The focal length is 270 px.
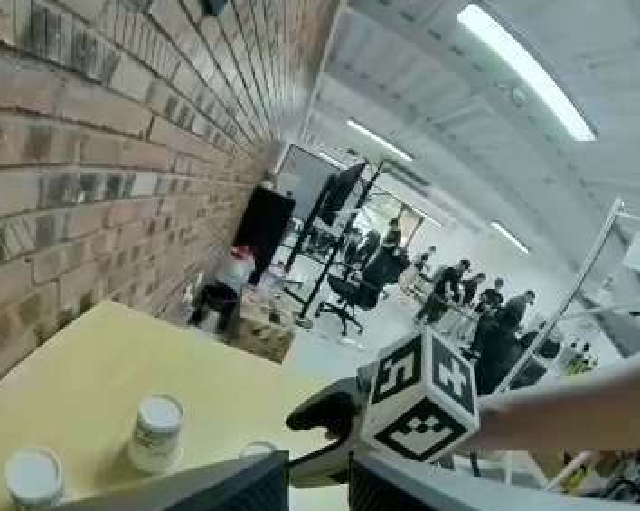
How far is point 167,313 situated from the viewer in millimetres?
1143

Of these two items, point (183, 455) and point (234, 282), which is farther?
point (234, 282)

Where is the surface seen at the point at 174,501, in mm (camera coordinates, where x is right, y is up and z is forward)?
(-40, -63, 48)

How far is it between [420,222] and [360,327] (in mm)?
2341

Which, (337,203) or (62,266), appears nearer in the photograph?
(62,266)

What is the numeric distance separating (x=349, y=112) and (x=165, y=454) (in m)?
4.913

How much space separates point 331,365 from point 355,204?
58.77 inches

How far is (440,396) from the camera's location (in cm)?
15.0

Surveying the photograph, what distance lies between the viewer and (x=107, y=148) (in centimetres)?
38.7

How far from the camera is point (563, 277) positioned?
164.49 inches

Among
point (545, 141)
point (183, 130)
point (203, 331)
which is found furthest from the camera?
point (545, 141)

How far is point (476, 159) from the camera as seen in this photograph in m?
3.758

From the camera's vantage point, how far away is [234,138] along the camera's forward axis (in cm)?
115.3

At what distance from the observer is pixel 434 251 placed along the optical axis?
4.617 m

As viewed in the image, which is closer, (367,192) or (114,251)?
(114,251)

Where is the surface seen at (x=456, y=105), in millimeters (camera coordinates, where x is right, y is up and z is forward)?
(1544, 1794, 2935)

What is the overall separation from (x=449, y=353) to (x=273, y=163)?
321.0cm

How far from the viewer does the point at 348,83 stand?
348.3 cm

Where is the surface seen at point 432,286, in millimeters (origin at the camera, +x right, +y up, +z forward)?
(1881, -461, 4366)

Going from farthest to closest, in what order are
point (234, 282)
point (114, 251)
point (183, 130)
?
point (234, 282) → point (183, 130) → point (114, 251)

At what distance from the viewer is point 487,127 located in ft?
9.660

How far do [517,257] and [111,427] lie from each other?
5.896 meters

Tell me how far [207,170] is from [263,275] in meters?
1.746
